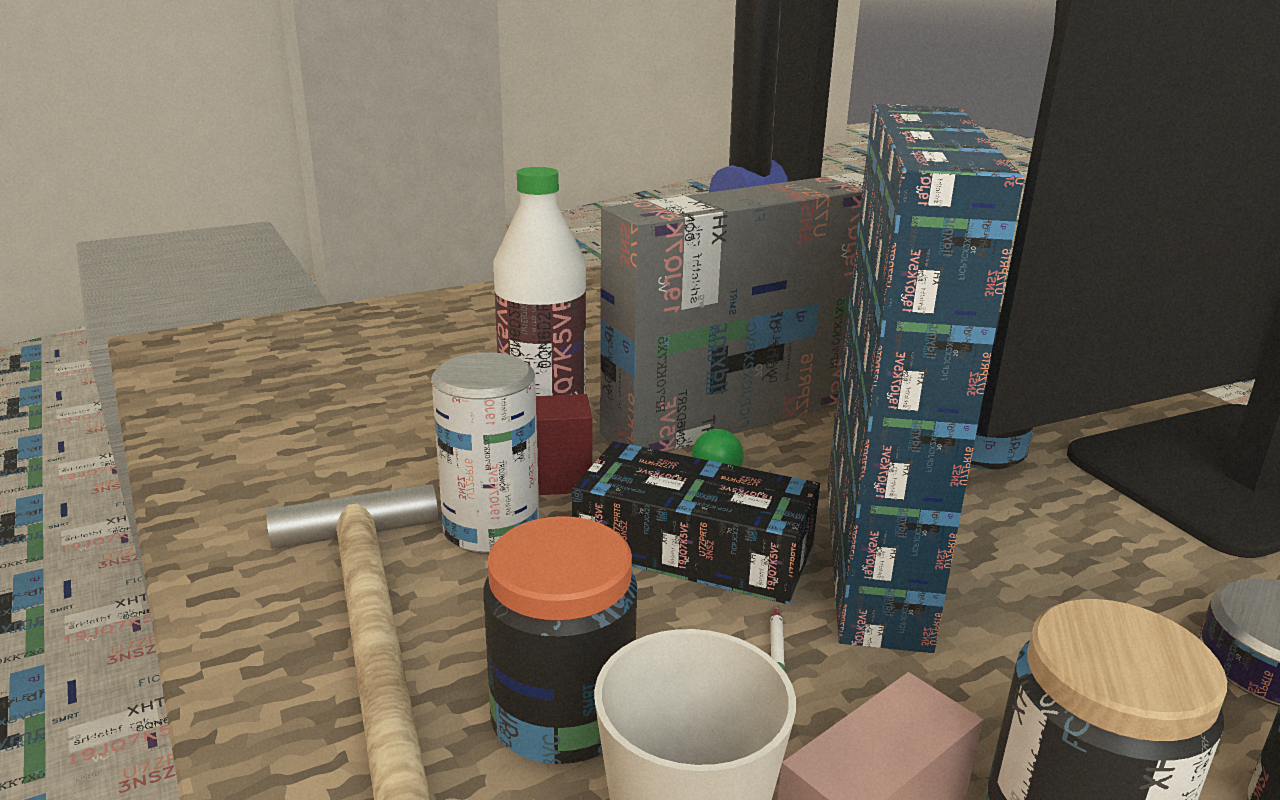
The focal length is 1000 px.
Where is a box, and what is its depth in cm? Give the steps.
Position in the image: (703, 518)
Endpoints: (680, 578), (704, 459)
Apparent size = sqrt((704 - 680)^2 + (578 - 459)^2) = 121 px
Real size: about 8.3 cm
Depth = focal length * real size / apparent size = 1000 * 8.3 / 121 = 68.6 cm
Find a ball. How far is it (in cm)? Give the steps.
Position in the image: (719, 447)
Endpoints: (696, 440), (743, 450)
Apparent size = sqrt((743 - 696)^2 + (450 - 440)^2) = 48 px
Real size: about 3.6 cm
Depth = focal length * real size / apparent size = 1000 * 3.6 / 48 = 75.0 cm
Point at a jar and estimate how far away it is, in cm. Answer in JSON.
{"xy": [1109, 708], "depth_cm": 39.5}
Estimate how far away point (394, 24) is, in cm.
292.8
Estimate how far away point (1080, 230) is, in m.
0.600
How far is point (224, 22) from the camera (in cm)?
300.8
